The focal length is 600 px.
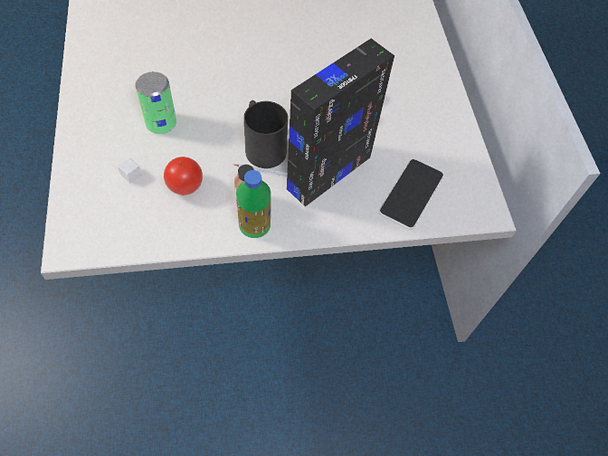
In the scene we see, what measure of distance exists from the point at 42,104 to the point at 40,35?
1.172ft

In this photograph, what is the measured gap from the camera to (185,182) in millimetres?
1133

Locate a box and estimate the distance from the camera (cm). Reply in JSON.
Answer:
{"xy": [336, 119], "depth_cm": 102.0}

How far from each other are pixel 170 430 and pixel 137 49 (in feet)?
3.15

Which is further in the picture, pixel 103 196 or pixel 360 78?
pixel 103 196

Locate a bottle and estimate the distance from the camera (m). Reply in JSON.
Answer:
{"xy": [253, 205], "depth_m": 1.048}

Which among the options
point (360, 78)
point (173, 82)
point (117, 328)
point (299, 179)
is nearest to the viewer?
point (360, 78)

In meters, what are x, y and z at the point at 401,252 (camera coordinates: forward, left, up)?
(1.856, -0.302, -0.077)

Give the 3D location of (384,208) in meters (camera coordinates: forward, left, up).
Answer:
(1.183, -0.158, 0.039)

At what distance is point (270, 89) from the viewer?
4.405ft

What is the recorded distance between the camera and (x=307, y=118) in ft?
3.20

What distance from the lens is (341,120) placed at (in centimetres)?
103.8

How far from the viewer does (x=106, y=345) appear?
1655 mm

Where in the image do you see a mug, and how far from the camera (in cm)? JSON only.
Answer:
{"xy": [265, 145], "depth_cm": 116.3}

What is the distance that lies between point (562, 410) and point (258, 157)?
1.10 meters

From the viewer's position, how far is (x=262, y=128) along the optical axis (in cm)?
124.7

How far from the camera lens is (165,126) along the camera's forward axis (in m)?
1.24

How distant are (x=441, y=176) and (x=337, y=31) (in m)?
0.48

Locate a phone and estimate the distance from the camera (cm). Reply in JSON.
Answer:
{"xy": [411, 194], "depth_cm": 120.4}

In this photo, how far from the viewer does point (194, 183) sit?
1143 mm

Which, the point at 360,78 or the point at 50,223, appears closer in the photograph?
the point at 360,78
